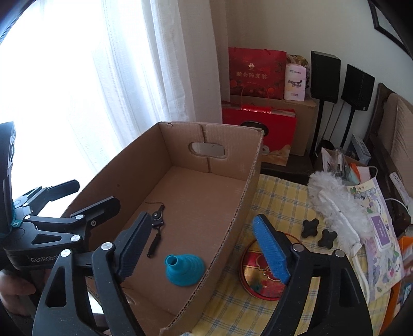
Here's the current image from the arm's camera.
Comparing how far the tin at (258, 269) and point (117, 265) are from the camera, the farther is the tin at (258, 269).
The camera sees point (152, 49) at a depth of 256mm.
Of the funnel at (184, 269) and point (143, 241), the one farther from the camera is the funnel at (184, 269).
